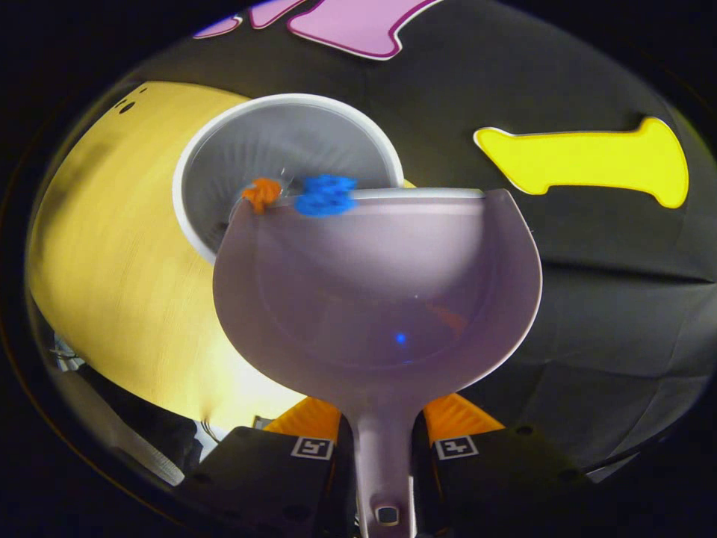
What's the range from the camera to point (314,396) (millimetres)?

102 millimetres.

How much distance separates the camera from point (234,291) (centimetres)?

About 13.8 centimetres.

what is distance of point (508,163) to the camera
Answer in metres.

Depth: 0.262 metres.

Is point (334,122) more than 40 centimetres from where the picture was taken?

Nope

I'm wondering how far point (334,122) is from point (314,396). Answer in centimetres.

The distance is about 30.9 centimetres.

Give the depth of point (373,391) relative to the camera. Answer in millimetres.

113 millimetres from the camera.

